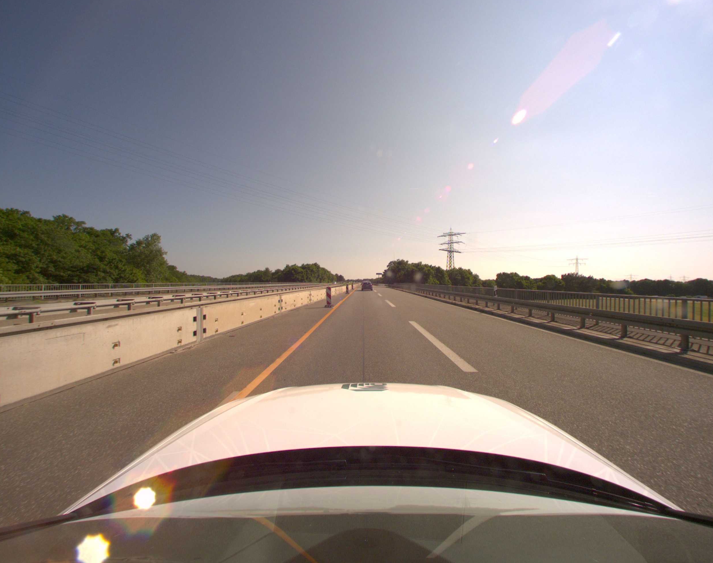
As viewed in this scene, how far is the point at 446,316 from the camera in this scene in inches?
464

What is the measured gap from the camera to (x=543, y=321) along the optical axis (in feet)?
31.6

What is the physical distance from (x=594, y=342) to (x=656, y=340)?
129cm

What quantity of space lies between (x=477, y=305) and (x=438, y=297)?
24.6 feet

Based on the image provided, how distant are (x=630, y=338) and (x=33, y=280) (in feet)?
159

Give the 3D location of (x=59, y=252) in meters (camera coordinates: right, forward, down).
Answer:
(-38.62, 36.72, -3.72)

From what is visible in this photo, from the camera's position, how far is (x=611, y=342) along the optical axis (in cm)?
644

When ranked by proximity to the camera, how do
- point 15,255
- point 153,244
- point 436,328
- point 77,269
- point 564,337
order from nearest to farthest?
1. point 564,337
2. point 436,328
3. point 15,255
4. point 77,269
5. point 153,244

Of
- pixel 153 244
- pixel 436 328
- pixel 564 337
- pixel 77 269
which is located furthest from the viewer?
pixel 153 244

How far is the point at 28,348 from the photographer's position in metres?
3.59

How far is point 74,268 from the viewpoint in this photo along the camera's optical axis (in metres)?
37.4

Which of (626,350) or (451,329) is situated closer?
(626,350)

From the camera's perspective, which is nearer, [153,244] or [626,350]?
[626,350]

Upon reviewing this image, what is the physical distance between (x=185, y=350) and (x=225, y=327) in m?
1.97

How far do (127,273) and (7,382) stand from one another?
49.1 meters

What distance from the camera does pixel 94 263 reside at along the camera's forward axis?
36441 millimetres

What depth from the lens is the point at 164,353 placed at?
230 inches

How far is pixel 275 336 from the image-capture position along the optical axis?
777 centimetres

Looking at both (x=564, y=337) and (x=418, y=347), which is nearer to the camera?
(x=418, y=347)

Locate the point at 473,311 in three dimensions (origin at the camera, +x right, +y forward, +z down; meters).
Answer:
(5.87, 13.77, 1.46)

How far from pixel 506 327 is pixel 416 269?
53.3 meters

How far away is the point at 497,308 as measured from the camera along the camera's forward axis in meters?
14.0

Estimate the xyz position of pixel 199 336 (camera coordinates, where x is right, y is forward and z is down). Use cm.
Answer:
(-392, 703, 136)
